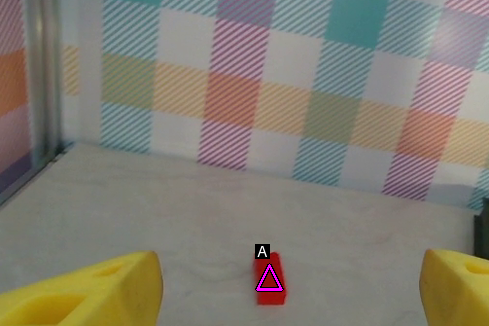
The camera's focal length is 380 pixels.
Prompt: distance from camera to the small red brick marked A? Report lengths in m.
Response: 0.438 metres

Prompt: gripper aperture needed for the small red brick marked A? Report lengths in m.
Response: 0.035 metres

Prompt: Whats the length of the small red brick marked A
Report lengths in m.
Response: 0.062 metres

